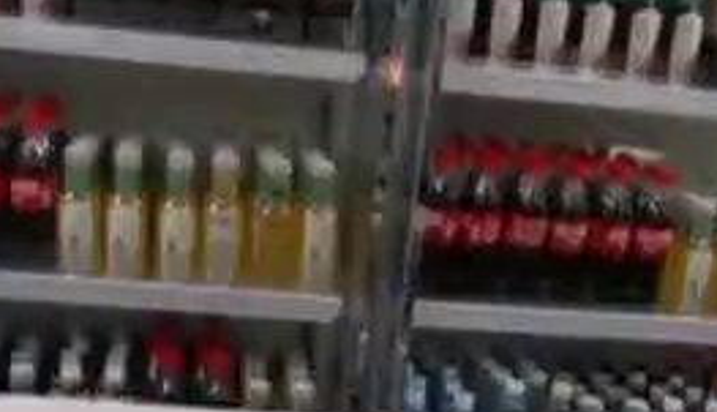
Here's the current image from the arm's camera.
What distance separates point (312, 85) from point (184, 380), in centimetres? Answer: Around 58.1 cm.
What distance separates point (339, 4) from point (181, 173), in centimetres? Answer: Around 35.2 cm.
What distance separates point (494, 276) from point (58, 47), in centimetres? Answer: Around 75.5 cm.
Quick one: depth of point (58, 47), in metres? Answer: 1.280 m, roughly.
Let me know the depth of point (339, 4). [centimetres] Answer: About 141.1 cm from the camera.
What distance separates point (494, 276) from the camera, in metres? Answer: 1.474 m or so.
